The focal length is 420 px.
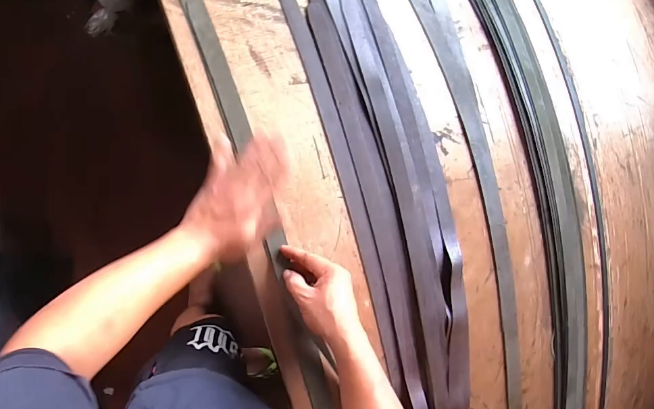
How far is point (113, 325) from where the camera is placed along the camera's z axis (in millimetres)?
334

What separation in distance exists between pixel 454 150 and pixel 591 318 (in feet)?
1.63

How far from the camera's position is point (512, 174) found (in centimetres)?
64.1

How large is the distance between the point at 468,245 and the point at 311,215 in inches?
9.81

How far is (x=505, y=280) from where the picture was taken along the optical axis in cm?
63.9

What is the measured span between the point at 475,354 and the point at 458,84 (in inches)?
16.82

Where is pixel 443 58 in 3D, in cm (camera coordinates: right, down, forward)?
(18.6, -23.0, 60.3)

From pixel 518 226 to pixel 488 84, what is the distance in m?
0.23

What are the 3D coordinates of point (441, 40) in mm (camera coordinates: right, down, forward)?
(185, -260, 600)

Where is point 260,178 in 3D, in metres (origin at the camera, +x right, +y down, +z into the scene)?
(-0.077, -0.032, 0.487)

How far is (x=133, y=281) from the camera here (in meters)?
0.37

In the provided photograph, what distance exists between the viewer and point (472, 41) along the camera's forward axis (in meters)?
0.62

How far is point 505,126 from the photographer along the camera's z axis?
0.64m

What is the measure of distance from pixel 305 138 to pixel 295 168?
4.3cm

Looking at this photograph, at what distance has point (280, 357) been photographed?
0.55m

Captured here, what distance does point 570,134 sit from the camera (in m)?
0.69

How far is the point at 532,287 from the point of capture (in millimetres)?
658
